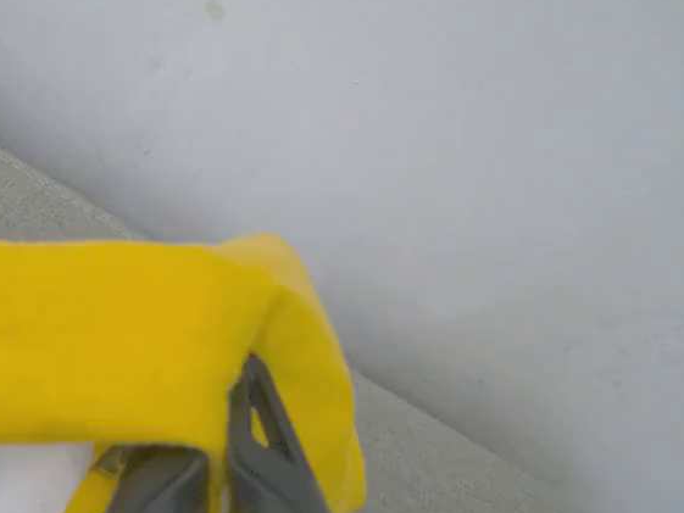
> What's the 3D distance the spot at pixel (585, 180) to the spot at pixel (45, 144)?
My estimate is 30.7 centimetres.
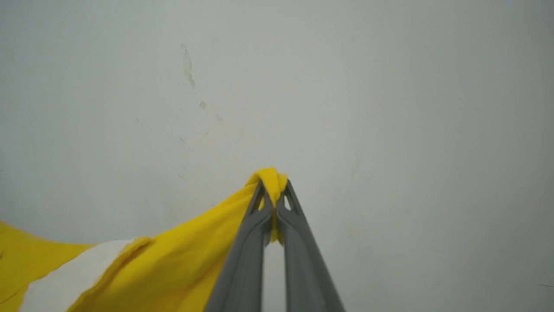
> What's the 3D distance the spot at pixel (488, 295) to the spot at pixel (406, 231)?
My estimate is 24.3 centimetres.
